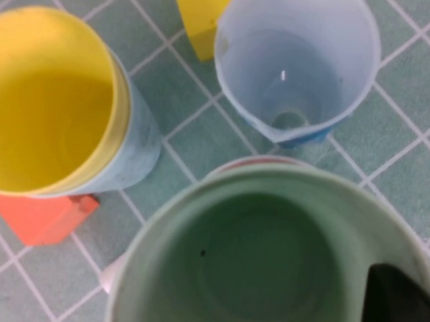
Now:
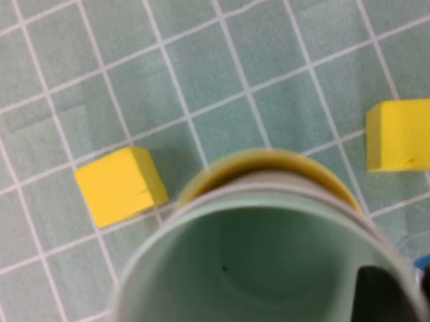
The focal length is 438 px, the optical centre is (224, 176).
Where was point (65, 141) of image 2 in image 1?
out of view
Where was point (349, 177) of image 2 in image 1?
[191, 77]
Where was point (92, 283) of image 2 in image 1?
out of view
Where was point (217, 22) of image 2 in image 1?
out of view
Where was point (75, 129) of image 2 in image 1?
out of view
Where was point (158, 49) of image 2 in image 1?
out of view
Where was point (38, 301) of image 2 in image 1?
out of view
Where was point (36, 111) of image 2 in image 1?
out of view
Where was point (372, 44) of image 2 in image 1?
out of view
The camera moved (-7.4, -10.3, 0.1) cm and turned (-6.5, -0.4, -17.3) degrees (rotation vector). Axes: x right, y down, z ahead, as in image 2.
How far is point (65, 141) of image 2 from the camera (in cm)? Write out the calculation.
Match in image 1: out of view, so can't triangulate
Depth by eye ≈ 30.0 cm
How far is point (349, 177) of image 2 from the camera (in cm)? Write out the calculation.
Match in image 1: (191, 77)
Lens distortion: small
Without the rotation = (191, 77) rotated by (6.5, 0.4, 17.3) degrees = (233, 19)
Shift in y = 19 - 177 = -158 px
Pixels from centre = 19 - 176 = -157 px
Depth = (focal length · move down - pixels from centre · move ahead) / shift = (438 · (-10.3) - (-157) · 0.1) / (-158) = (-4511.4 - (-15.7)) / (-158) = -4495.7 / (-158) = 28.5 cm
